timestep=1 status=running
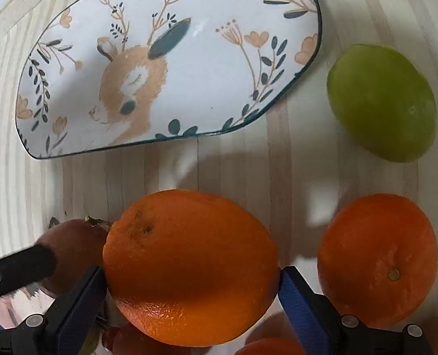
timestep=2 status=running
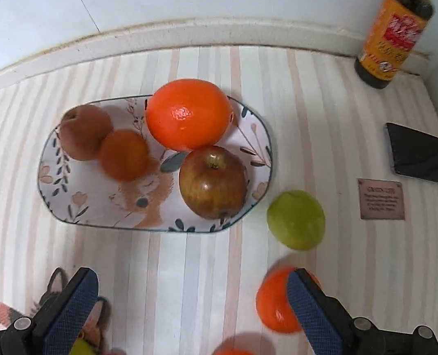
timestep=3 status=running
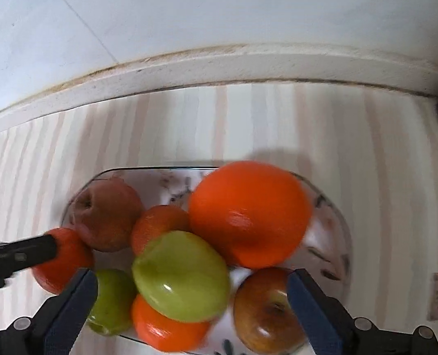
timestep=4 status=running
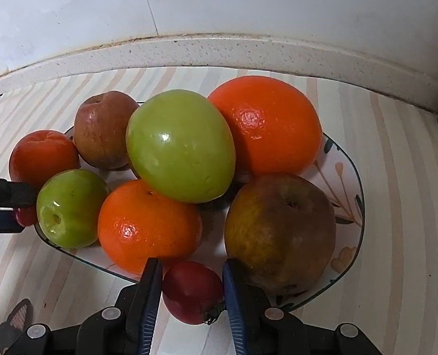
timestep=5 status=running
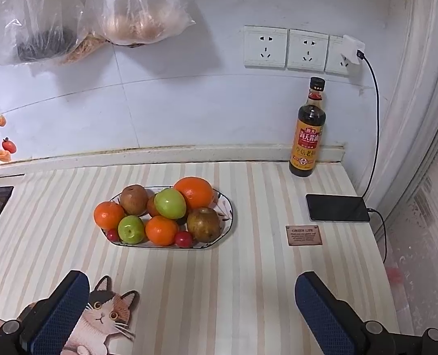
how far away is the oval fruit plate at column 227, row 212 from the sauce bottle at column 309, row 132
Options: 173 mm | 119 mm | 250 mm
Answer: 250 mm
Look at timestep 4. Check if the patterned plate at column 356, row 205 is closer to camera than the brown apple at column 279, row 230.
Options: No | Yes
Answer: No
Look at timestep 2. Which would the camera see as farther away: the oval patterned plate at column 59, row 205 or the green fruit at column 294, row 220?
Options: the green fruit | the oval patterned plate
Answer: the oval patterned plate
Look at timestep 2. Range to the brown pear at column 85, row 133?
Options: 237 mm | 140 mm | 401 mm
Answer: 237 mm
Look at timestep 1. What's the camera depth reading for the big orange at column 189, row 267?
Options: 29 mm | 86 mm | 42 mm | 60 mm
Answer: 86 mm
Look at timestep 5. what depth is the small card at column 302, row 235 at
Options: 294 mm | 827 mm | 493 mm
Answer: 493 mm
